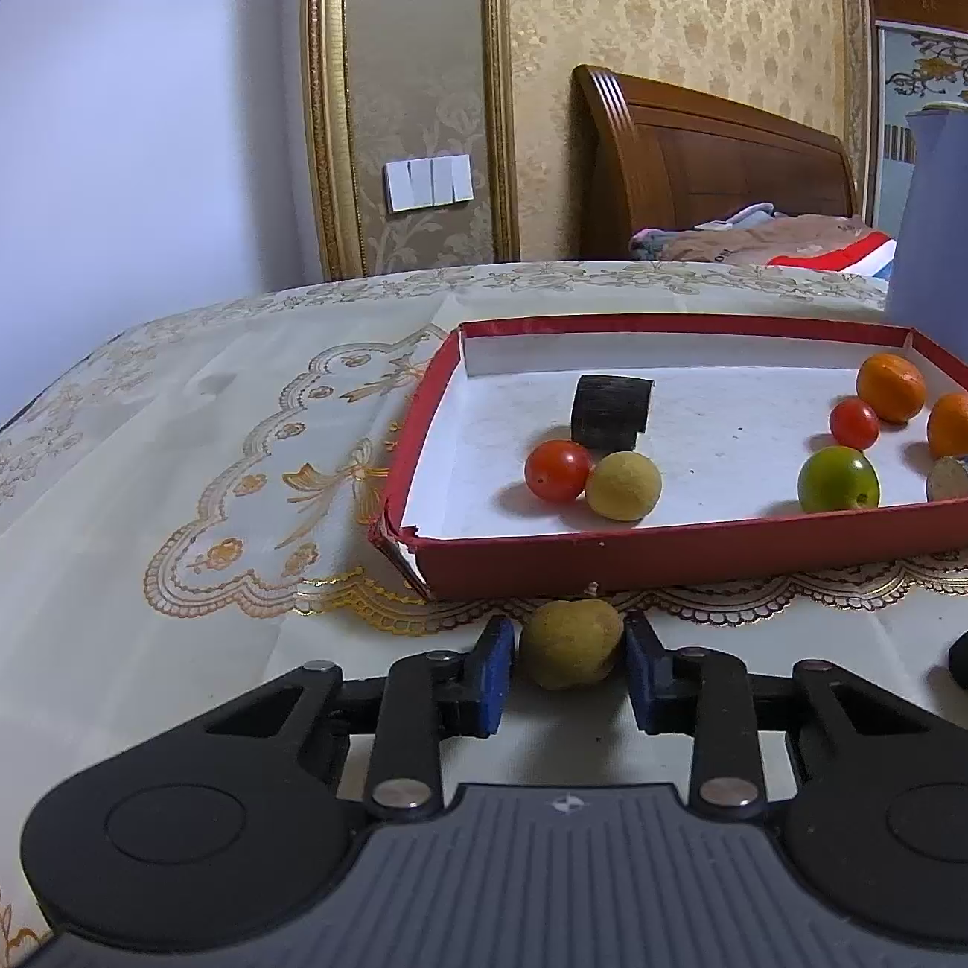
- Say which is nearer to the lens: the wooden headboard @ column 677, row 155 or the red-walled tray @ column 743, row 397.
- Closer: the red-walled tray
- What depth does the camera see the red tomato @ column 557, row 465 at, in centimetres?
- Its depth is about 21.6 cm.
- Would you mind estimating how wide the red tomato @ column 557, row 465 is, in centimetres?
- Roughly 2.4 cm.
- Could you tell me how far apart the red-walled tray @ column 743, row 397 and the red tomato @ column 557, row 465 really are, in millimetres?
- approx 142 mm
